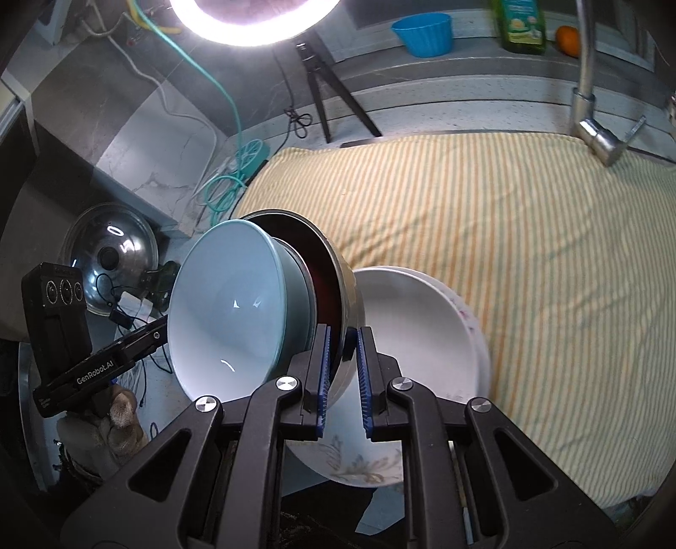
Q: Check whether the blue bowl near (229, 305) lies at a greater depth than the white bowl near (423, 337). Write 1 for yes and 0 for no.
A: 0
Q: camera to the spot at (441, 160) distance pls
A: 0.290 m.
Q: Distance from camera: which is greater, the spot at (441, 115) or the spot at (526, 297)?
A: The spot at (441, 115).
